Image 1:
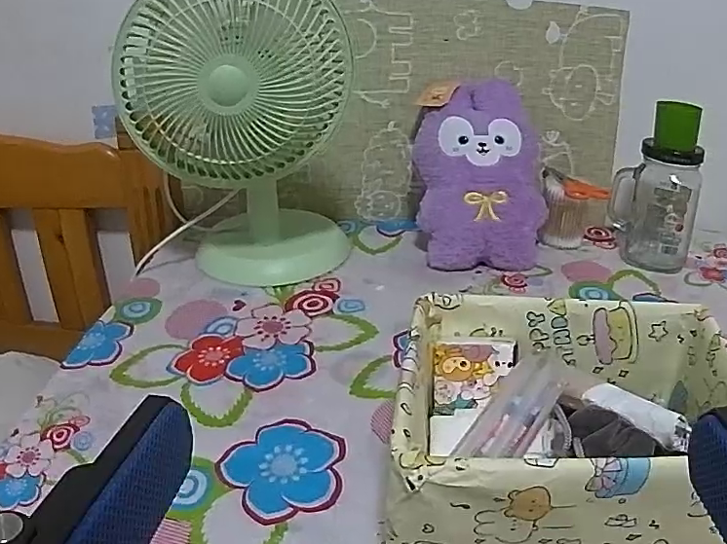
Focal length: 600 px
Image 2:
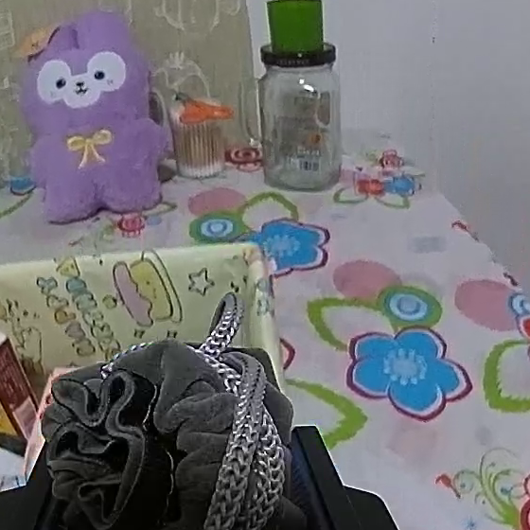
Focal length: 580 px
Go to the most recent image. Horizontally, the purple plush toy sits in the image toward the left.
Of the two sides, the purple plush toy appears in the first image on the right.
